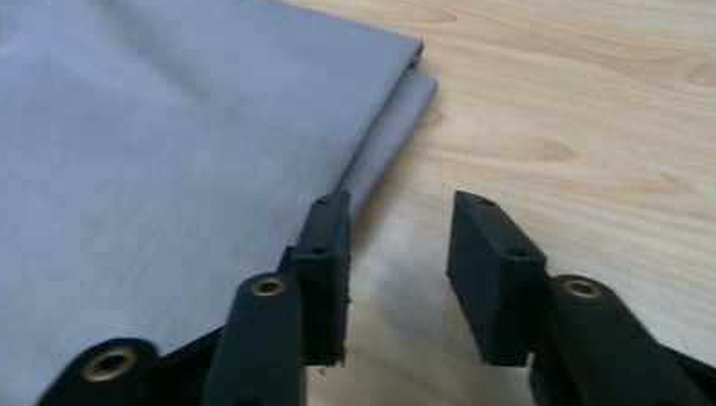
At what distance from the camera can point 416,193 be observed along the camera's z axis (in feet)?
0.467

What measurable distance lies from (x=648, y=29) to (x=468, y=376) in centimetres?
17.1

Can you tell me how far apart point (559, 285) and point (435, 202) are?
7.1 cm

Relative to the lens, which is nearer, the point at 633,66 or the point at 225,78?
the point at 225,78

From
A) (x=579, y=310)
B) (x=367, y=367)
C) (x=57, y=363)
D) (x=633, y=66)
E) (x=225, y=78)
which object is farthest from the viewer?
(x=633, y=66)

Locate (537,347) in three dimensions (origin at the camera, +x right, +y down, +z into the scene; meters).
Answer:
(0.034, 0.027, 0.073)

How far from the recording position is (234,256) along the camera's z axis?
0.313ft

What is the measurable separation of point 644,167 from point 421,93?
8.4cm

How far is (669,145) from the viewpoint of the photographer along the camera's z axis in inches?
5.52

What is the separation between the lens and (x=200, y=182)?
0.350 ft

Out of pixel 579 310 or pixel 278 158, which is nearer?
pixel 579 310

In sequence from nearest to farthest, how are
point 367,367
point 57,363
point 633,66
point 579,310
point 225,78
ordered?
point 579,310 < point 57,363 < point 367,367 < point 225,78 < point 633,66

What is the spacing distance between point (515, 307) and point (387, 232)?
2.56 inches

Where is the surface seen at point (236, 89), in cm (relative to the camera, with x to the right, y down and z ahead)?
(-4.0, -3.7, 13.1)

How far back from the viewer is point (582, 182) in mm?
137

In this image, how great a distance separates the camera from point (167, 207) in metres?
0.104

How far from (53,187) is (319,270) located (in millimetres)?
98

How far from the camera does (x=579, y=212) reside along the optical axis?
13.1cm

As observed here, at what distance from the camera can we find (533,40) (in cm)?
17.8

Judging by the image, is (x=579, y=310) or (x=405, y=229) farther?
(x=405, y=229)

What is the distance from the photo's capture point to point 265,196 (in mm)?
101

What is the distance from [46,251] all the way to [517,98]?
0.166 meters

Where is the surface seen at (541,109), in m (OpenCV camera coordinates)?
(0.073, -0.037, 0.156)
